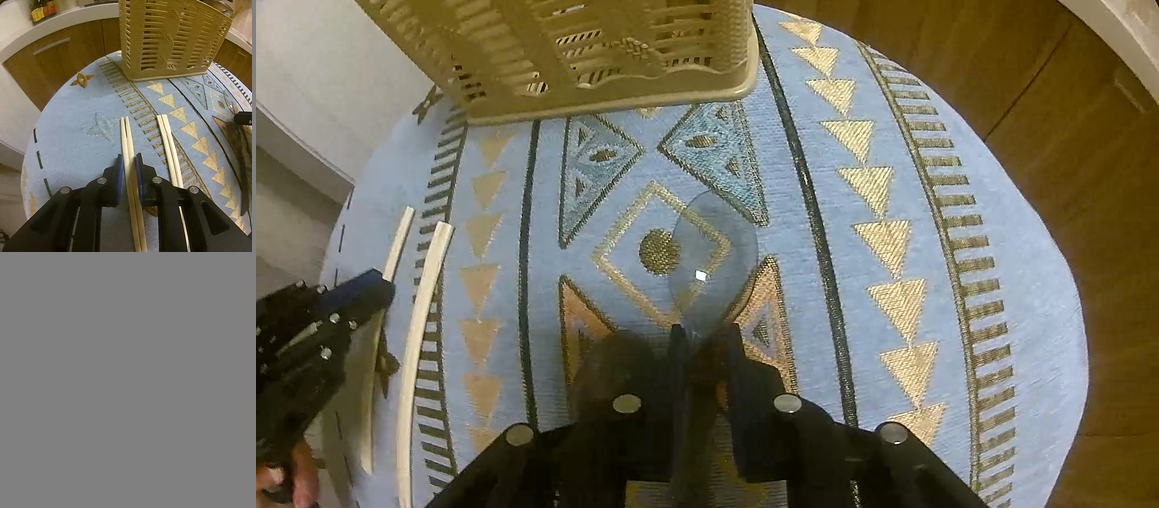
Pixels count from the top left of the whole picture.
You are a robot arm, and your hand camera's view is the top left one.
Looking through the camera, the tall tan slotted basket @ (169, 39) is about 0.117 m away.
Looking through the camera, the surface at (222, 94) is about 0.177 m away.
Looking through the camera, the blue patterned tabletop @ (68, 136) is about 0.145 m away.
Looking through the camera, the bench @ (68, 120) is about 0.155 m away.
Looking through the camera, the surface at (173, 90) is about 0.175 m away.
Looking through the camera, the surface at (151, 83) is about 0.181 m away.
